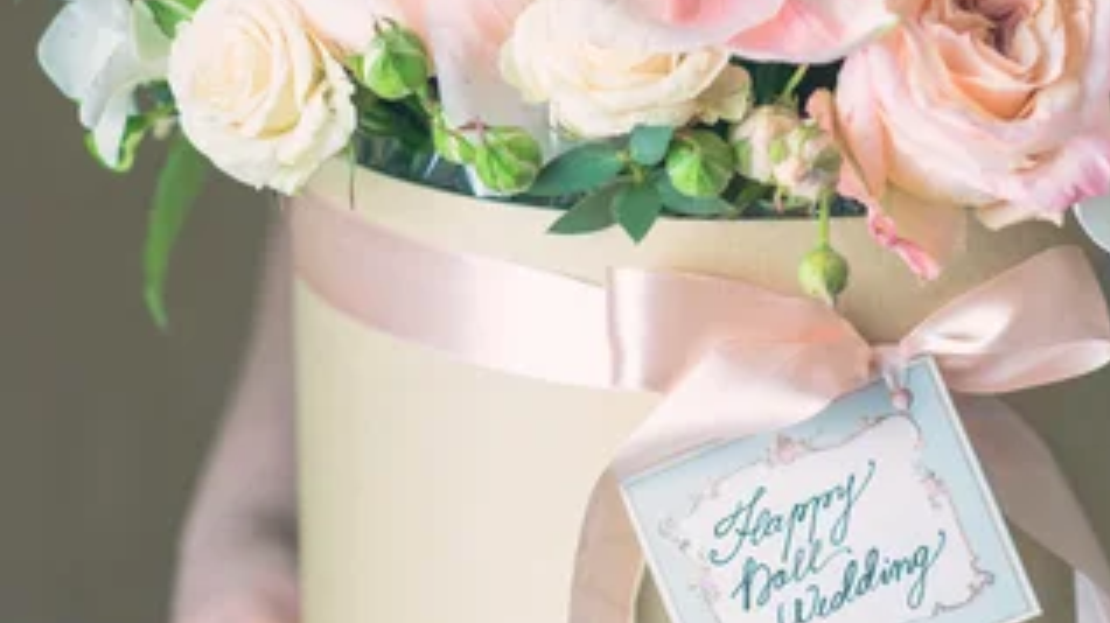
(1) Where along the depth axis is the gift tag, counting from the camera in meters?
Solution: 0.941 metres
